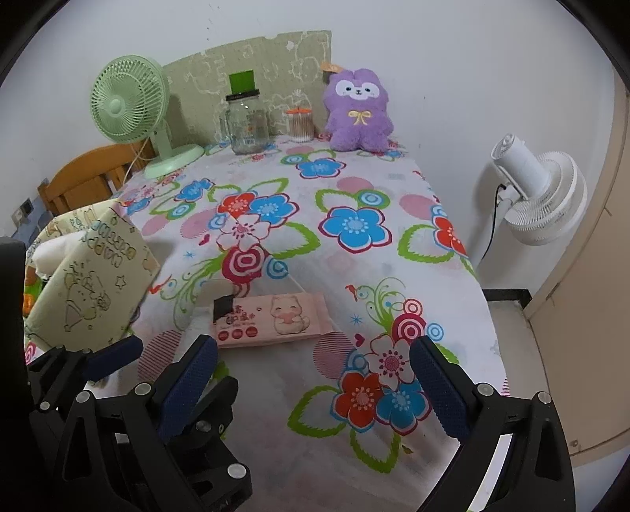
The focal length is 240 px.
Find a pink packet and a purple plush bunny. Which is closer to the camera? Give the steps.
Pink packet: pixel (263, 319), depth ≈ 17.4 cm
Purple plush bunny: pixel (355, 98), depth ≈ 38.4 cm
Compare the depths: 17.4 < 38.4
Answer: pink packet
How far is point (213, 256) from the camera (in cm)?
24.5
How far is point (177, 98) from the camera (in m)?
0.46
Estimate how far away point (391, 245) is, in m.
0.24
